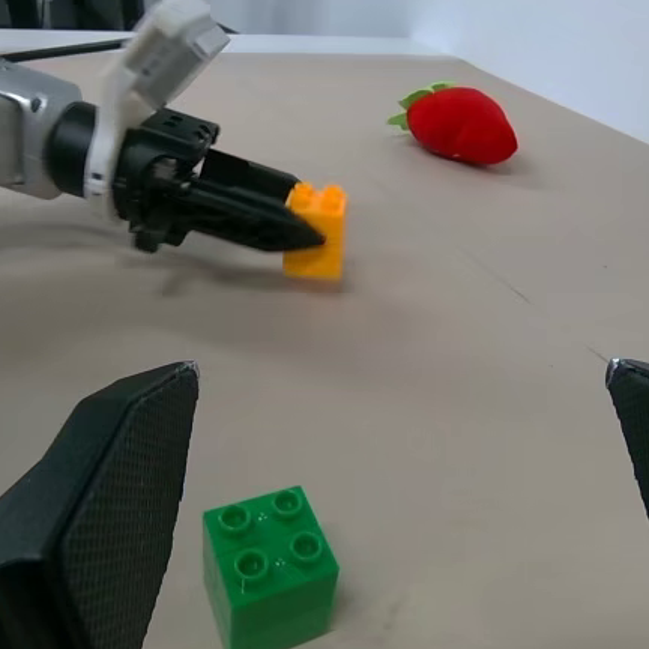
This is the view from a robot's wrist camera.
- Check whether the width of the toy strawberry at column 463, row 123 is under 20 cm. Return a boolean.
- True
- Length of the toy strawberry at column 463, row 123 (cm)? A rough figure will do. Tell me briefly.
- It's about 10 cm long.
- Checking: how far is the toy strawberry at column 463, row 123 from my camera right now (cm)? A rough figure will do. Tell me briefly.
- Somewhere near 50 cm.
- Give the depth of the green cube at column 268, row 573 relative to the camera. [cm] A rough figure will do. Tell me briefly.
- About 15 cm.
